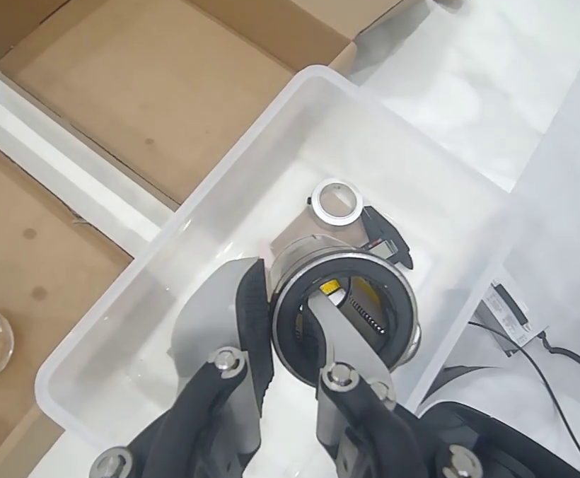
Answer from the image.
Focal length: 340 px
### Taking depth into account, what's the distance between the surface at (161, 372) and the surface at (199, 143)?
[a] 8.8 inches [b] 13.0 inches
[a] 8.8 inches

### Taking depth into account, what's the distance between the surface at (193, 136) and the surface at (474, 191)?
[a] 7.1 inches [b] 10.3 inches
[b] 10.3 inches

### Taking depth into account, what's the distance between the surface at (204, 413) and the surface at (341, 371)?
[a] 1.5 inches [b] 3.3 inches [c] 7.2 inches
[a] 1.5 inches

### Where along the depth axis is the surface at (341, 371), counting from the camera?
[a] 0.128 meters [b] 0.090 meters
[b] 0.090 meters

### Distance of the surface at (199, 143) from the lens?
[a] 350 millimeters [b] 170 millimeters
[a] 350 millimeters

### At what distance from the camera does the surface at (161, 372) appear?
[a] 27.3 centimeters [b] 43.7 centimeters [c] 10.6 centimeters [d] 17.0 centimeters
[a] 27.3 centimeters

